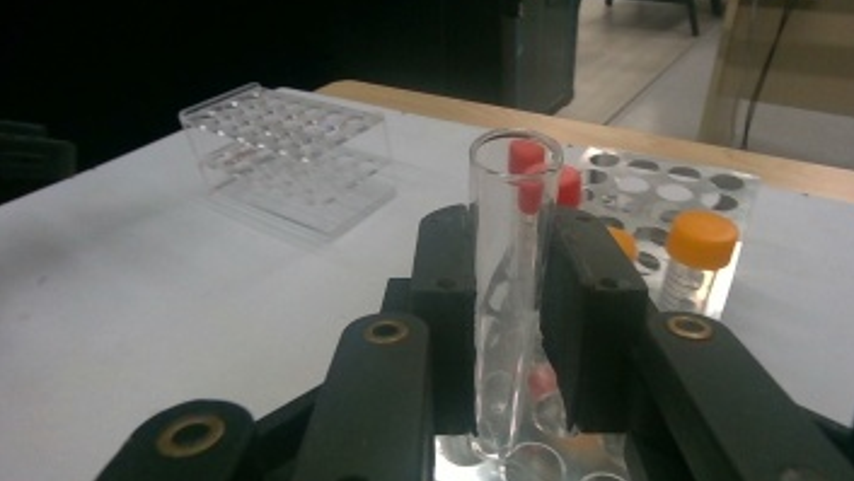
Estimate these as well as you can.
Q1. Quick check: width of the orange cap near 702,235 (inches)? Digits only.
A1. 0.7

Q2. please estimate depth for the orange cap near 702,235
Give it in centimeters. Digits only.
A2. 16.6

